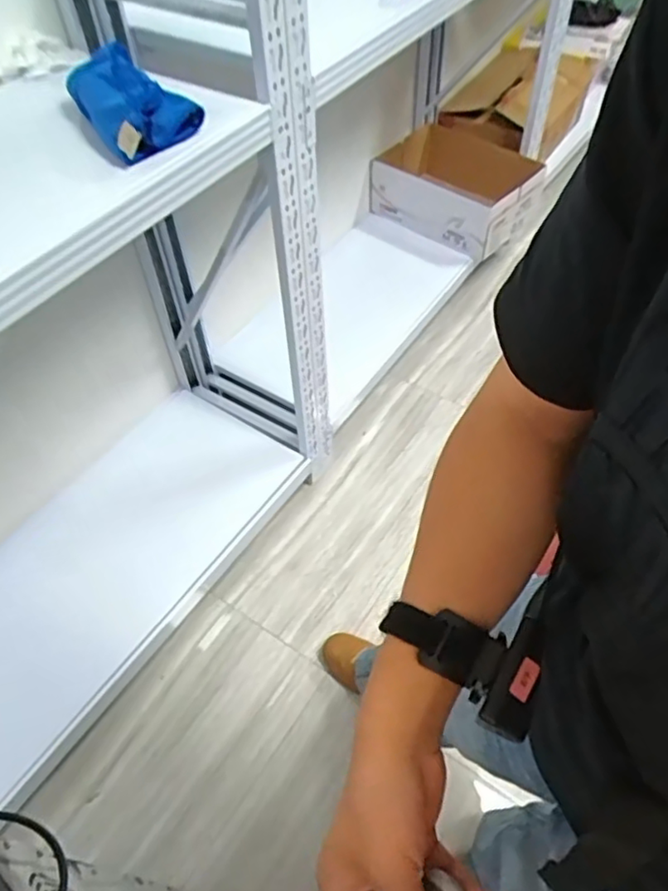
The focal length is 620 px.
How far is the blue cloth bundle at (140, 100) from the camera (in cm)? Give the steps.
Edges: (76, 67), (176, 144)
True span ≈ 16.2 cm
Span in the image = √((176 - 76)² + (144 - 67)²) = 126 px
Depth = focal length × true span / span in the image = 620 × 16.2 / 126 = 79.7 cm
